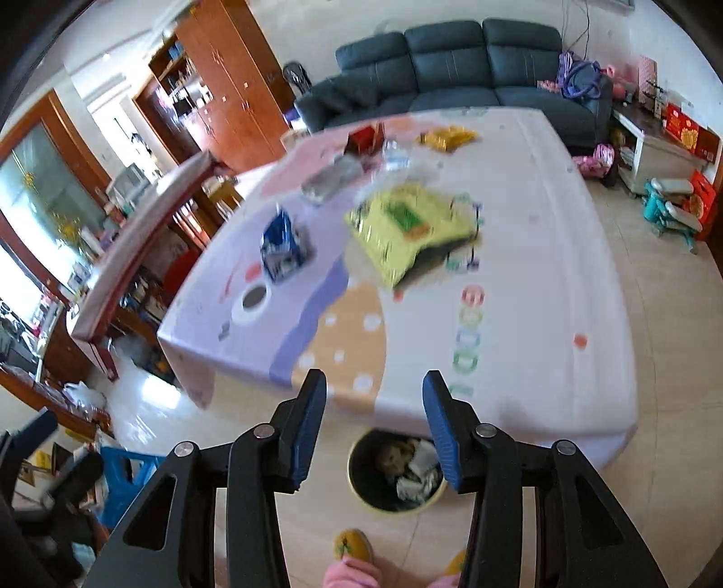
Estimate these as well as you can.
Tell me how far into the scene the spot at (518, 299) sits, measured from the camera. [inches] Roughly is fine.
about 10 inches

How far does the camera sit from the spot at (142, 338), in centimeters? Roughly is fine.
about 112 centimeters

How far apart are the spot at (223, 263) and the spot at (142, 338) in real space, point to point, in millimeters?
about 1210 millimeters

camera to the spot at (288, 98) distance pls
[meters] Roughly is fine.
about 2.08 meters

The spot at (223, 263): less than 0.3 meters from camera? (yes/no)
no

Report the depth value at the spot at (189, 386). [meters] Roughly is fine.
about 0.51 meters

